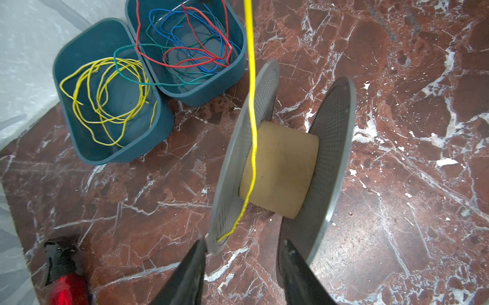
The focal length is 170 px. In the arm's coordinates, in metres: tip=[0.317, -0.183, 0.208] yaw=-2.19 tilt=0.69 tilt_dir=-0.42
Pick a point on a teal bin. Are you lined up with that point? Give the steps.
Teal bin: pixel (107, 35)
Going straight down, the gripper lands at: (261, 210)
Gap right in the picture ~ -0.291 m
Gap up in the picture ~ 0.311 m
Picture right, in the arm's axes = (cos(yaw), sin(yaw)) = (cos(-2.19), sin(-2.19)) = (-0.580, -0.814)
Picture up, in the arm's axes = (-sin(yaw), cos(yaw)) = (0.814, -0.580)
Move = gap right * picture right + gap up * picture up = -0.291 * (-0.580, -0.814) + 0.311 * (0.814, -0.580) = (0.422, 0.056) m
Target = tip + move = (0.317, -0.183) + (0.422, 0.056) = (0.739, -0.127) m
Distance to move = sqrt(0.422**2 + 0.056**2) = 0.426 m
Lined up (within 0.02 m)? 0.426 >= 0.02, so no
